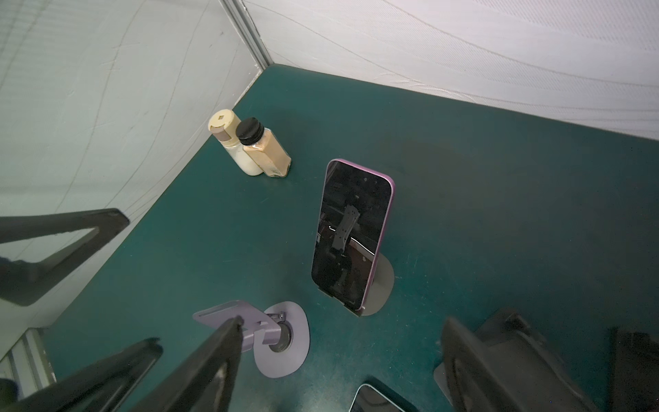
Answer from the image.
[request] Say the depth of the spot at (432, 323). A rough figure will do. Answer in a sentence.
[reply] The camera sees the spot at (432, 323) at a depth of 0.28 metres.
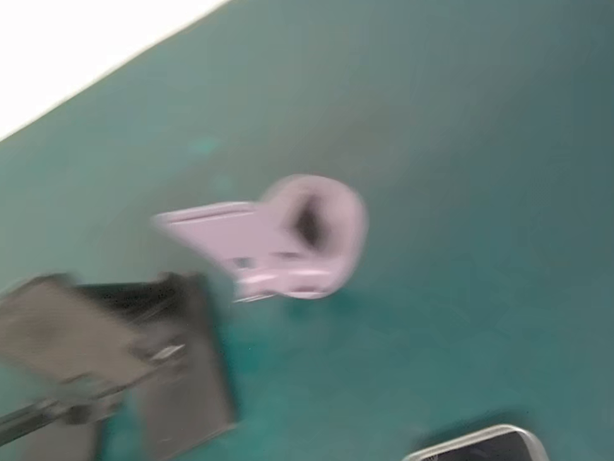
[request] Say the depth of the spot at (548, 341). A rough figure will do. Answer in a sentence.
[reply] The camera sees the spot at (548, 341) at a depth of 0.22 metres.
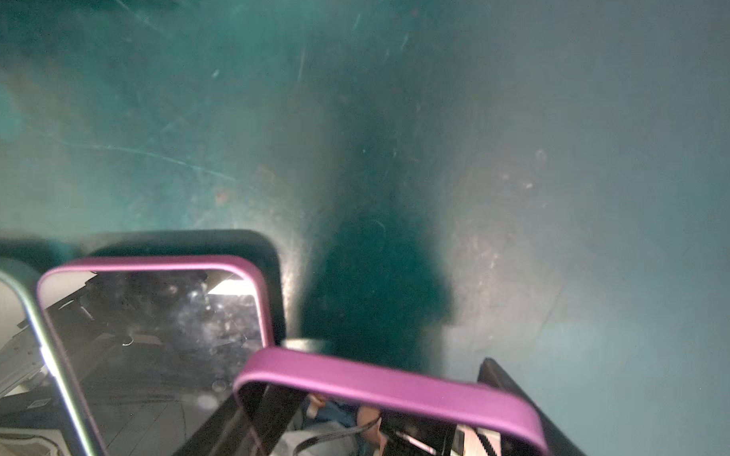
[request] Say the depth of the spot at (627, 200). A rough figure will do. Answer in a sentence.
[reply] The camera sees the spot at (627, 200) at a depth of 0.10 metres.
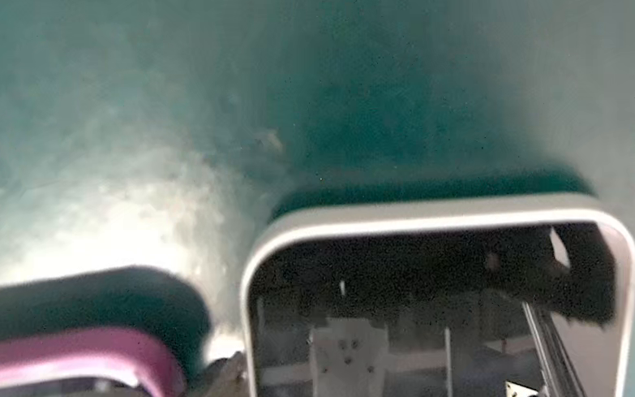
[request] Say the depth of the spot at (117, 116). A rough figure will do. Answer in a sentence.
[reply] The camera sees the spot at (117, 116) at a depth of 0.10 metres.
